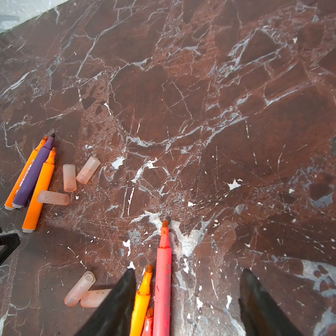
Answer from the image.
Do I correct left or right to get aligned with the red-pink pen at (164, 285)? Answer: The answer is left.
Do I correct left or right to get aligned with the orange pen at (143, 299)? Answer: The answer is left.
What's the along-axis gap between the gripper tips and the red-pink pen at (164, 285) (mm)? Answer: Something like 54 mm.
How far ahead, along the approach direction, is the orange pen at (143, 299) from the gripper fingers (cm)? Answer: Approximately 5.1 cm.
